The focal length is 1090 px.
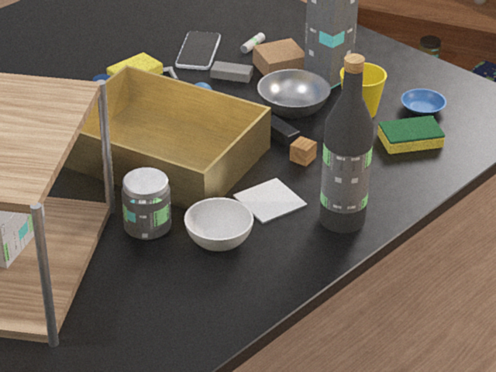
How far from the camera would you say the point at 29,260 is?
168.5cm

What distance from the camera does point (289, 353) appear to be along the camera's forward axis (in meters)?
2.59

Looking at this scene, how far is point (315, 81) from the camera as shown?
2091mm

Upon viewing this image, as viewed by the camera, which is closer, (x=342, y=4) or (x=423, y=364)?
(x=342, y=4)

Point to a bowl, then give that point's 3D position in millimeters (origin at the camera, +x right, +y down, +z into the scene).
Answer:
(218, 223), at (-47, 61, 1775)

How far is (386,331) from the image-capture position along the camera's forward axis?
8.705 ft

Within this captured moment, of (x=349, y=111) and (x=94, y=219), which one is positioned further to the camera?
(x=94, y=219)

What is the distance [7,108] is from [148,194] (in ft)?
0.83

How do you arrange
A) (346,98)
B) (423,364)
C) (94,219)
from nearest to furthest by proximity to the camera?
1. (346,98)
2. (94,219)
3. (423,364)

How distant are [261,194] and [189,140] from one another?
0.685 feet

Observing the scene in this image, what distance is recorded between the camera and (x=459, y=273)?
2.83 meters

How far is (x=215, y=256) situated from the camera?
5.645 ft

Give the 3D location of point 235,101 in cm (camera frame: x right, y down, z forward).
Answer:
(-2.3, -15.0, 194.7)

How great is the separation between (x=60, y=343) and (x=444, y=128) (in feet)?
2.80

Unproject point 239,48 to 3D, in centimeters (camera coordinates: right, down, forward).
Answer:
(-1.7, -28.5, 226.5)

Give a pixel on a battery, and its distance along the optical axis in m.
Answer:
(253, 43), 2.252 m

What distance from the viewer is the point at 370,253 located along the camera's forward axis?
173.1cm

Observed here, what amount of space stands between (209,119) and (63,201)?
0.34 metres

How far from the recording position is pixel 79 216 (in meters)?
1.78
